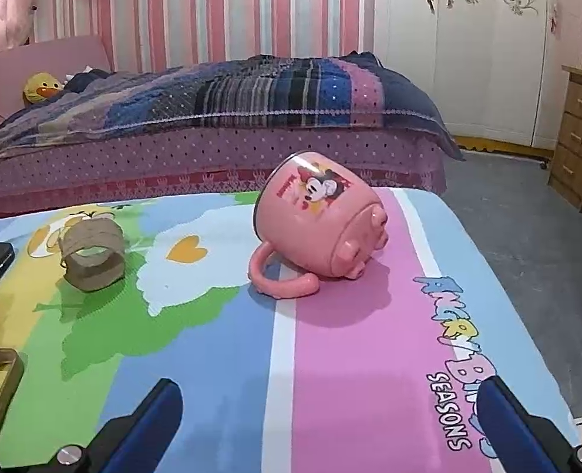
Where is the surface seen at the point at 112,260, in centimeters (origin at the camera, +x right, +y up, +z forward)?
(-14.6, -1.6, 26.9)

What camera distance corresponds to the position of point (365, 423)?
0.152 metres

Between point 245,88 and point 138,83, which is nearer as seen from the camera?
point 245,88

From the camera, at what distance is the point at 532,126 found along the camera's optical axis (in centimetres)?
205.6

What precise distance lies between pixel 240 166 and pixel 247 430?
0.906 meters

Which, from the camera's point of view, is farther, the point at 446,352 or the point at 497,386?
the point at 446,352

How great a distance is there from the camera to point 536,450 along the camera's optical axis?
59mm

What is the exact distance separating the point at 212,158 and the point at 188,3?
2.299 meters

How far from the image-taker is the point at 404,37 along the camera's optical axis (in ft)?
6.324

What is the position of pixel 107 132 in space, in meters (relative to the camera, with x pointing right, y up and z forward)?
(-0.567, 0.329, 0.985)

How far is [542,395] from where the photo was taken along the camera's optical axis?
0.498 feet

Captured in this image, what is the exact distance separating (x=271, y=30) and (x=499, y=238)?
7.534ft

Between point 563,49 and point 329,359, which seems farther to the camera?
point 563,49

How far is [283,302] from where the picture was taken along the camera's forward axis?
0.235m

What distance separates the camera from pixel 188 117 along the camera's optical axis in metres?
0.957

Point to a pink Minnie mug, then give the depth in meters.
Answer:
(320, 220), 0.220 meters

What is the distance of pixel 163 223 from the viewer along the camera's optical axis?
1.069ft

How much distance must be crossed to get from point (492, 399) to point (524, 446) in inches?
0.88
